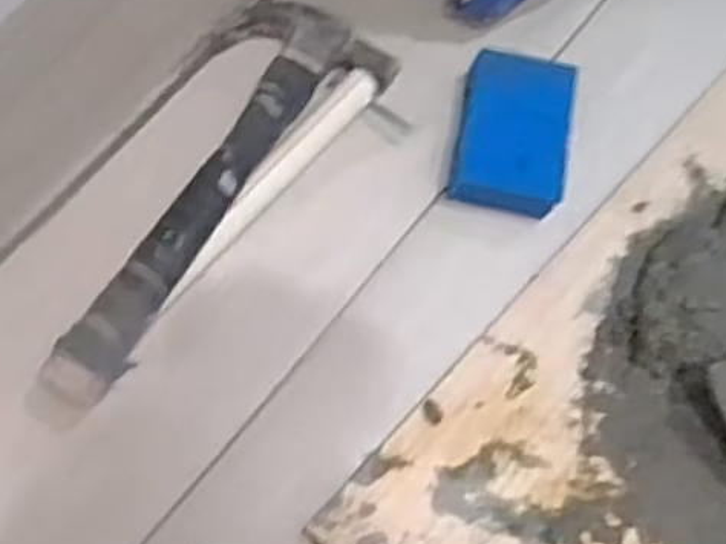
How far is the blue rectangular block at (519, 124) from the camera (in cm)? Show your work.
Edges: (528, 55), (499, 210)
Physical size across the line of sight: about 11.1 cm
Size in pixels = sqrt((528 - 499)^2 + (210 - 55)^2) = 158 px
Focal length: about 970 px
Distance from the camera = focal length * physical size / size in pixels = 970 * 11.1 / 158 = 68.1 cm
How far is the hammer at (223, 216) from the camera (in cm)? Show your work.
Edges: (353, 31), (39, 378)
Physical size across the line of sight: about 31.1 cm
Size in pixels = sqrt((353 - 39)^2 + (378 - 31)^2) = 468 px
Distance from the camera = focal length * physical size / size in pixels = 970 * 31.1 / 468 = 64.5 cm
